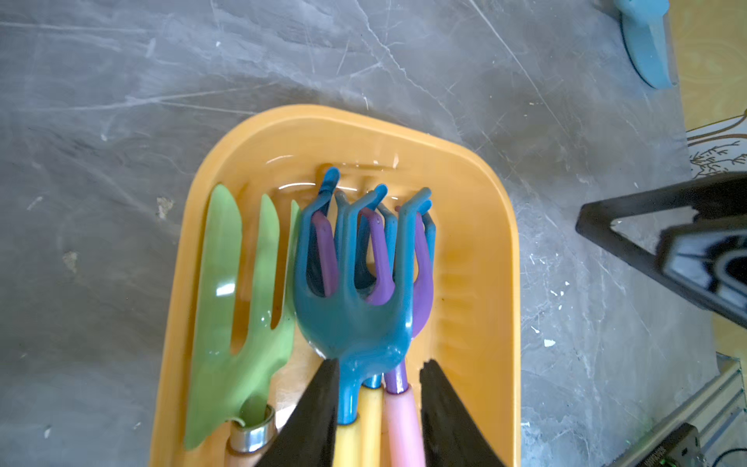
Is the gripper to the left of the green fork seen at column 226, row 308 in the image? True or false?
false
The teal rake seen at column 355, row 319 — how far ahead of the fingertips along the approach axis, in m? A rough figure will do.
0.03 m
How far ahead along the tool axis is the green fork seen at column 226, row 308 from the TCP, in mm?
15 mm
